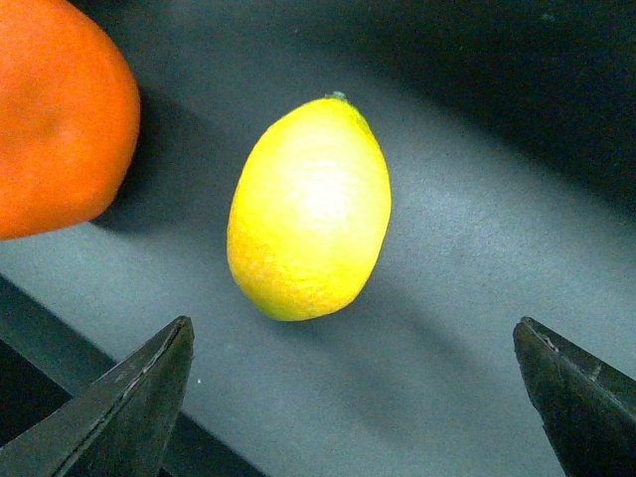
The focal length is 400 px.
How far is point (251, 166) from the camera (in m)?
0.132
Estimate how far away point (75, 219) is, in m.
0.150
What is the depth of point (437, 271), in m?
0.162
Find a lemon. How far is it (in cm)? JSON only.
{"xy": [309, 209], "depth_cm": 12.4}
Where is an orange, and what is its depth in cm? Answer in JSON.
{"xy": [51, 119], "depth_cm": 12.6}
